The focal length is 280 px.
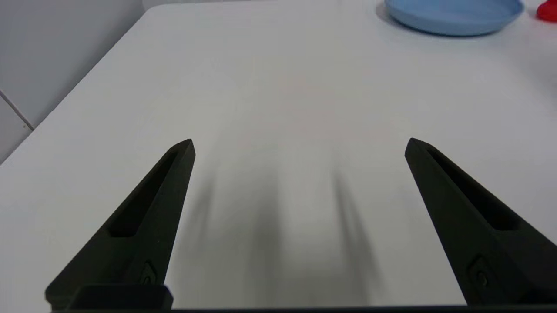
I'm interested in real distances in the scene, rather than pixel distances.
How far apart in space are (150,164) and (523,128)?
346 millimetres

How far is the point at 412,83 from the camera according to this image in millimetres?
326

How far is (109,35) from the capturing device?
0.450 m

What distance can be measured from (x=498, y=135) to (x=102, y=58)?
49.9cm

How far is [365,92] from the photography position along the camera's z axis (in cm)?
31.6

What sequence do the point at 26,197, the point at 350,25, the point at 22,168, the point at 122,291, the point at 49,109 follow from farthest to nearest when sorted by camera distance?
the point at 350,25
the point at 49,109
the point at 22,168
the point at 26,197
the point at 122,291

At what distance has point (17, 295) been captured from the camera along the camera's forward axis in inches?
6.73

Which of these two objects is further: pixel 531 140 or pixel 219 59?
pixel 219 59

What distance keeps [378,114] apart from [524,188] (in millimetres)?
133

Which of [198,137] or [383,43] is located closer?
[198,137]

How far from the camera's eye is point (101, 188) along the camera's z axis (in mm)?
228

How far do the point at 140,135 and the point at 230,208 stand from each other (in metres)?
0.134

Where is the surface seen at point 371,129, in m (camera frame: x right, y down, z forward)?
(0.086, -0.030, 0.270)

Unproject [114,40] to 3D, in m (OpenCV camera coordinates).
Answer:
(-0.279, -0.199, 0.461)

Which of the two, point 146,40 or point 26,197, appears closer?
point 26,197

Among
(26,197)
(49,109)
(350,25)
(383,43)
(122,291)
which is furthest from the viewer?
(350,25)

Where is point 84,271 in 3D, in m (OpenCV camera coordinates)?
(-0.045, 0.025, 0.064)

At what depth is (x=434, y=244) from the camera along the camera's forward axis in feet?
0.607

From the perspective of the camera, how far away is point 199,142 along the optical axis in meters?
0.265

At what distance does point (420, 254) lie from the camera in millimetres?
181

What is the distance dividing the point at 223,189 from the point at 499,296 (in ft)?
0.608

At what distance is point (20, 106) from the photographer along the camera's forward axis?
0.927 feet

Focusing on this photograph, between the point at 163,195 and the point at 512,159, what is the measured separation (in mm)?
276
